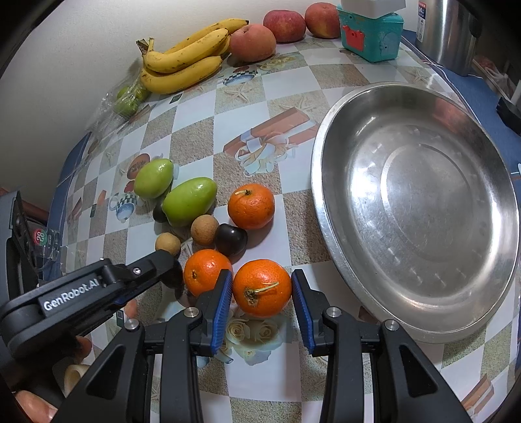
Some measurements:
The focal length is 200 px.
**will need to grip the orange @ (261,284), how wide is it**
3.4 centimeters

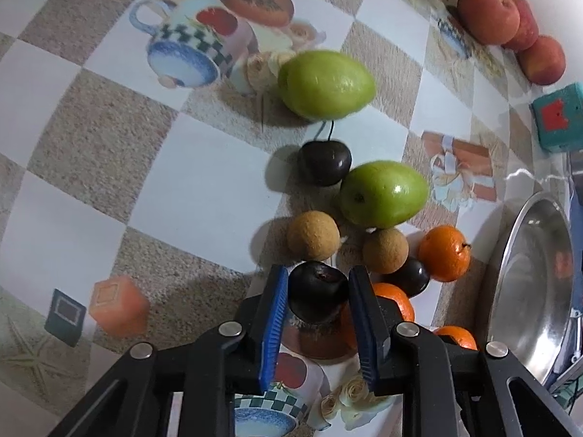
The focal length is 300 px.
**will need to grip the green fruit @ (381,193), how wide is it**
3.4 centimeters

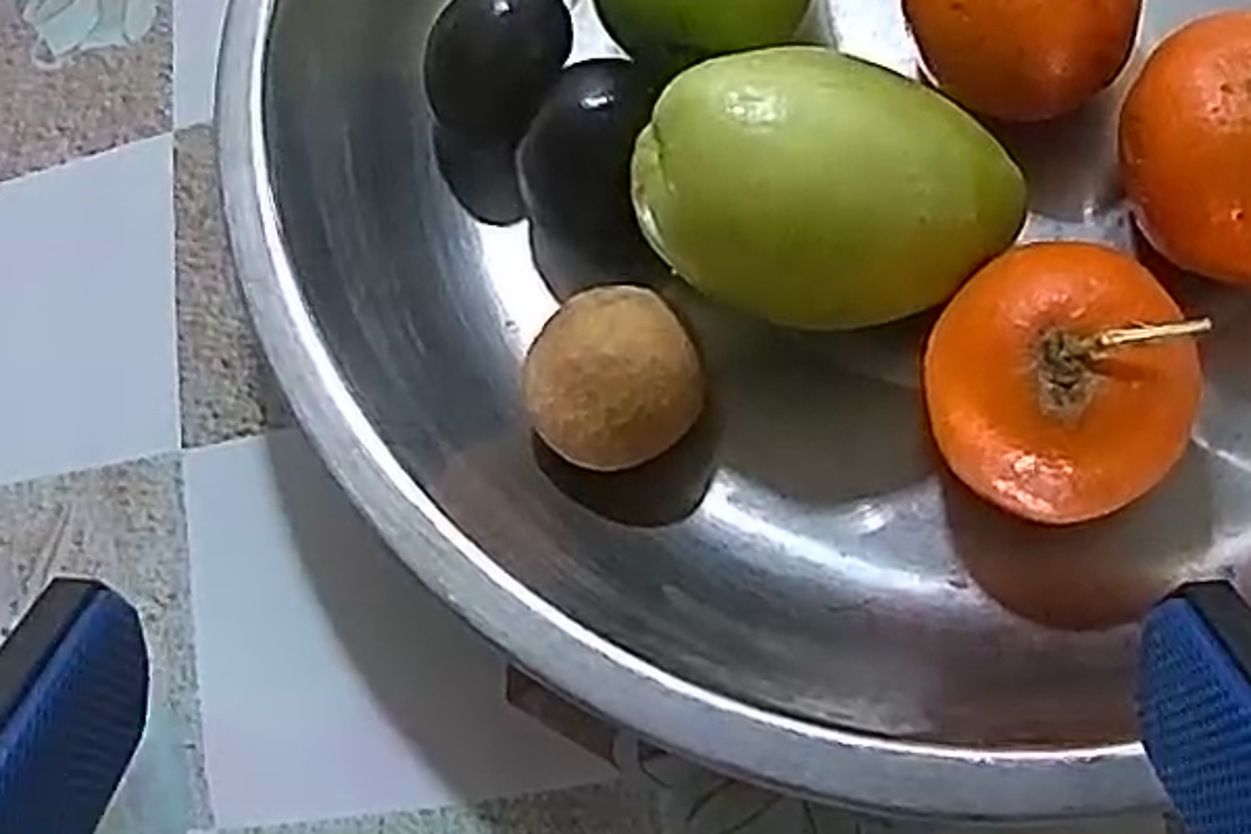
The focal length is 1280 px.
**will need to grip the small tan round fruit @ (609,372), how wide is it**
2.5 centimeters

